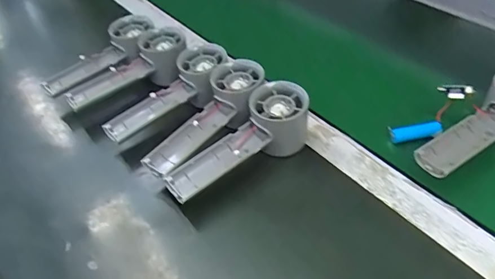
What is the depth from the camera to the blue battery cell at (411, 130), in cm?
42.0
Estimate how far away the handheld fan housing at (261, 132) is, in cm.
38.7
